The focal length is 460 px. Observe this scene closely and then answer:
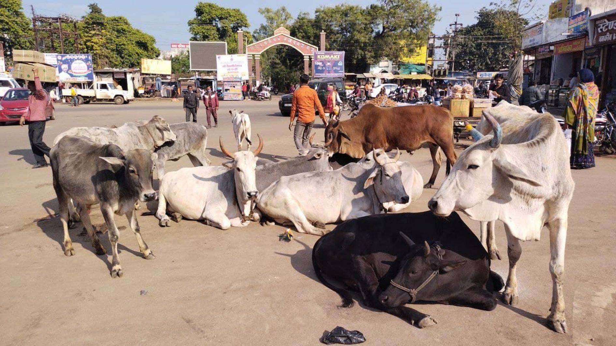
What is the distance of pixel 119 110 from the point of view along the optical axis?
2623cm

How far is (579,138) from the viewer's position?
853 centimetres

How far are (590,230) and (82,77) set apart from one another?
3794 centimetres

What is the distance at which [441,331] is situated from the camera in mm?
3342

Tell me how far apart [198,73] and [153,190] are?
54.1 m

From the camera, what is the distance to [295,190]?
569 centimetres

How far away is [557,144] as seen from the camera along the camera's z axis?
3.33 m

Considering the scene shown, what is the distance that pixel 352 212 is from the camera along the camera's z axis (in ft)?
18.7

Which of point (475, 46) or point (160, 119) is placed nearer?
point (160, 119)

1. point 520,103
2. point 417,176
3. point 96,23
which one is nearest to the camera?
point 417,176

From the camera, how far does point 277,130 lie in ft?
52.4

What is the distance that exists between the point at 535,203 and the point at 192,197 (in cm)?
418

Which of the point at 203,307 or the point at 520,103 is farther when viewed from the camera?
the point at 520,103

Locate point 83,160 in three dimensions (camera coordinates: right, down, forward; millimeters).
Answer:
(-2360, -134, 4812)

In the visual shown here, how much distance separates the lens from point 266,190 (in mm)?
5898

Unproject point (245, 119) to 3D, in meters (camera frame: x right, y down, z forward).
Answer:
(-1.54, -1.32, 11.30)

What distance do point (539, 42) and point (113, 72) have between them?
1262 inches

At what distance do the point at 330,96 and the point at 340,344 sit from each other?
12251 mm

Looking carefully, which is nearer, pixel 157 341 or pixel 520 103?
pixel 157 341

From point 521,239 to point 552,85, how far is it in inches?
869

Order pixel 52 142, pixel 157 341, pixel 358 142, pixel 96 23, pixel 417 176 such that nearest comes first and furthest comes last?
pixel 157 341, pixel 417 176, pixel 358 142, pixel 52 142, pixel 96 23

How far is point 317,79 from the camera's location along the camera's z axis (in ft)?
73.6

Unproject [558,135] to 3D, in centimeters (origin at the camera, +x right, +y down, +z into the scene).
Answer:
(187, -28, 340)
